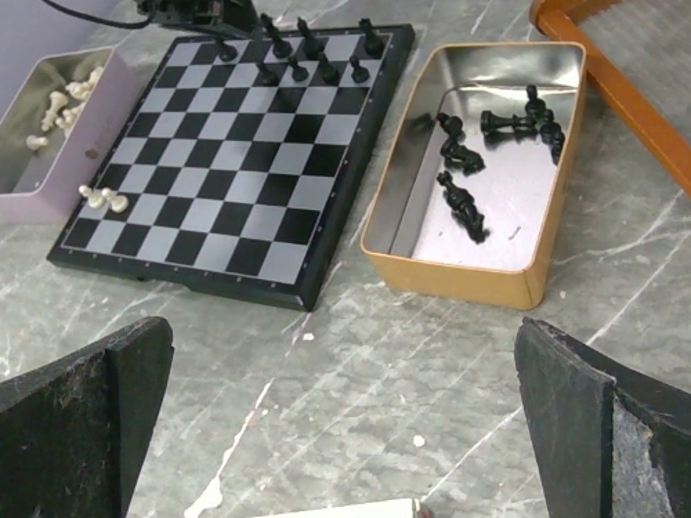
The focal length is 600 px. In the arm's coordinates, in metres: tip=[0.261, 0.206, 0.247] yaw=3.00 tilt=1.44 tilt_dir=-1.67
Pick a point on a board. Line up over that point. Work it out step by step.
Board: pixel (238, 158)
Going straight down, the gripper lands at: (489, 505)
Error right in the picture ≈ -0.184 m
Error up in the picture ≈ 0.295 m
Picture right, in the arm's axes = (cos(yaw), sin(yaw)) = (cos(3.00), sin(3.00)) = (-0.990, 0.141)
Picture up, in the arm's axes = (-sin(yaw), cos(yaw)) = (-0.141, -0.990)
Move = error right × picture right + error up × picture up = -0.184 × (-0.990, 0.141) + 0.295 × (-0.141, -0.990) = (0.141, -0.318) m
Target = tip + move = (0.261, 0.206) + (0.141, -0.318) = (0.402, -0.112) m
Length of the move = √(0.141² + (-0.318)²) = 0.348 m
Lined up before the move (within 0.02 m)? 0.348 ≥ 0.02, so no
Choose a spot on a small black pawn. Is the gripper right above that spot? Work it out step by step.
Small black pawn: pixel (360, 72)
Going straight down, the gripper lands at: (489, 505)
Error right in the picture ≈ -0.069 m
Error up in the picture ≈ 0.355 m
Picture right, in the arm's axes = (cos(yaw), sin(yaw)) = (cos(3.00), sin(3.00)) = (-0.990, 0.141)
Picture up, in the arm's axes = (-sin(yaw), cos(yaw)) = (-0.141, -0.990)
Move = error right × picture right + error up × picture up = -0.069 × (-0.990, 0.141) + 0.355 × (-0.141, -0.990) = (0.018, -0.361) m
Target = tip + move = (0.261, 0.206) + (0.018, -0.361) = (0.279, -0.155) m
Length of the move = √(0.018² + (-0.361)²) = 0.361 m
Lined up (within 0.02 m)? 0.361 ≥ 0.02, so no
